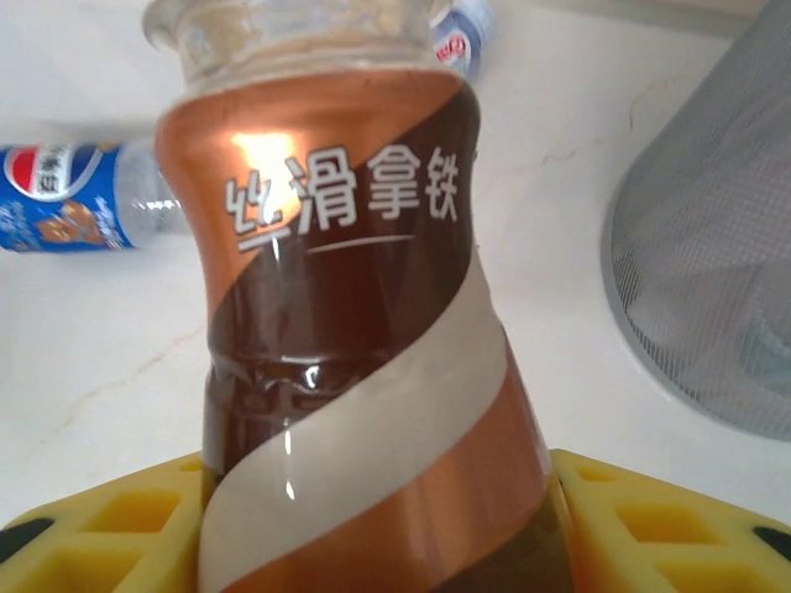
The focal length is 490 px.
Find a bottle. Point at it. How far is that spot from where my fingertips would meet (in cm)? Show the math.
Where the fingertips would meet: at (400, 470), depth ≈ 9.4 cm
Bottle: at (69, 197), depth ≈ 26.6 cm
Ahead = object depth − fingertip depth = 26.6 − 9.4 = 17.2 cm
Right of the fingertips ≈ -18.0 cm
Down from the fingertips ≈ -8.9 cm
Straight-line distance = √(ahead² + right² + down²) = √(17.2² + (-18.0)² + (-8.9)²) = 26.4 cm
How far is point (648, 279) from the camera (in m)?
0.256
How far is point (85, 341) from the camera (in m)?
0.303
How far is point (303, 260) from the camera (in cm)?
6.1
